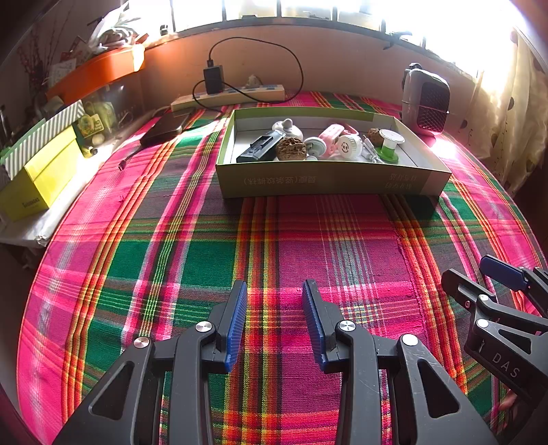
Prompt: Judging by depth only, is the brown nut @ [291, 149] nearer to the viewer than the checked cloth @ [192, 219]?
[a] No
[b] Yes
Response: a

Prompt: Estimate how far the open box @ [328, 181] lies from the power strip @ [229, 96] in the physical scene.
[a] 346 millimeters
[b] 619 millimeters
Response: a

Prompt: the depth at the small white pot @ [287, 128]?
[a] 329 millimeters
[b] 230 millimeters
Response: b

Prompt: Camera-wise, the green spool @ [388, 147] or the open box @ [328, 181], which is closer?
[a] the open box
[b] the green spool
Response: a

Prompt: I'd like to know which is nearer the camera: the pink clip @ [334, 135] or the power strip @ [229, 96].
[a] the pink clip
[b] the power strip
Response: a

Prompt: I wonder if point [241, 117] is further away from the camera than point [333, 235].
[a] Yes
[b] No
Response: a

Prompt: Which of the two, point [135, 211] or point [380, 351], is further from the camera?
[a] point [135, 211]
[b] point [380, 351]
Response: a

